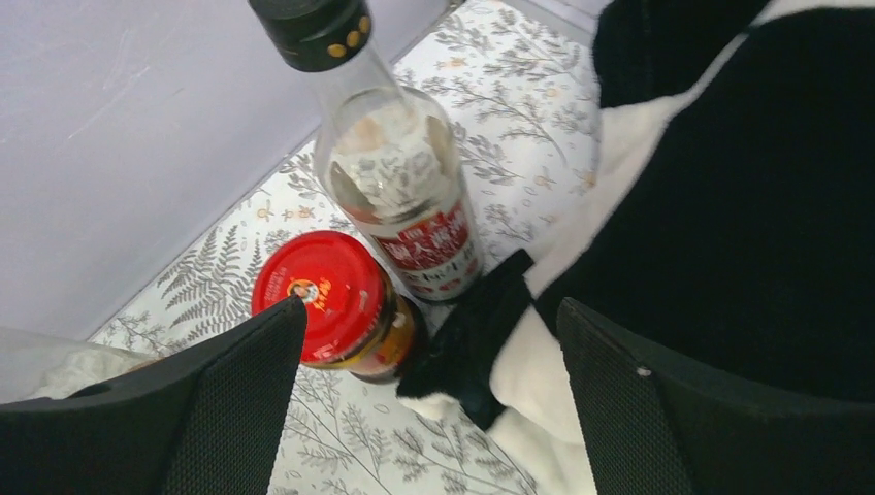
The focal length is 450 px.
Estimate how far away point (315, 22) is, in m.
0.119
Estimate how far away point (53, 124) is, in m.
0.301
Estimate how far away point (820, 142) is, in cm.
15.0
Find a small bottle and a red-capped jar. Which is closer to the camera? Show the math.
Small bottle: at (387, 167), depth ~ 17.9 cm
Red-capped jar: at (365, 337), depth ~ 20.6 cm
Depths: 17.9 < 20.6
Answer: small bottle
